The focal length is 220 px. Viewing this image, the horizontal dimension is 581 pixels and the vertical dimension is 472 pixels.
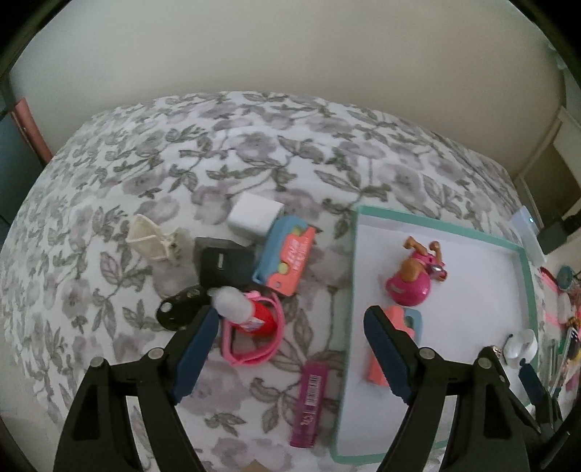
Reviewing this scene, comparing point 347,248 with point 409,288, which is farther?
point 347,248

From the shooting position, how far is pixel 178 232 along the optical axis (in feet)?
0.651

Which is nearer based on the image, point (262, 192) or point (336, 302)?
point (336, 302)

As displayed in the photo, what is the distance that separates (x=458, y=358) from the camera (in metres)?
0.165

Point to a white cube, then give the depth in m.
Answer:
(254,215), 0.209 m

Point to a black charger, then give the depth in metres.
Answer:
(222,264), 0.163 metres

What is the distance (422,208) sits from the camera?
0.252m

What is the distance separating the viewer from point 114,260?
211mm

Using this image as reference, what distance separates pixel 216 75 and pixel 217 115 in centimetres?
16.9

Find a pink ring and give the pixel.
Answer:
[280, 324]

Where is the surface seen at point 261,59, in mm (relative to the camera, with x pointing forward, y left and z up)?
(343, 60, 405)

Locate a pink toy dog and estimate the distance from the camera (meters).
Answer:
[412, 281], 0.167 meters

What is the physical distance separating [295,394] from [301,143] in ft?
0.996

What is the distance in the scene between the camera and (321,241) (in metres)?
0.227

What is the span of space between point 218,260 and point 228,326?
51mm

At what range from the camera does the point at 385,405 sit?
5.98 inches

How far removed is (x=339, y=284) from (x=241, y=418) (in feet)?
0.508

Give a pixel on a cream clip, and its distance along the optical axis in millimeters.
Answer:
[152, 237], 173 millimeters

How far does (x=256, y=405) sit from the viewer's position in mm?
156

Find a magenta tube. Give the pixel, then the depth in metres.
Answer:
[308,399], 0.151 metres

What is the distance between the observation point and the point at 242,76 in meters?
0.381

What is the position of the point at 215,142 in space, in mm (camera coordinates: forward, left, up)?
(300, 112, 164)

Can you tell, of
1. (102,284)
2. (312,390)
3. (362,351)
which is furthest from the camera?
(102,284)
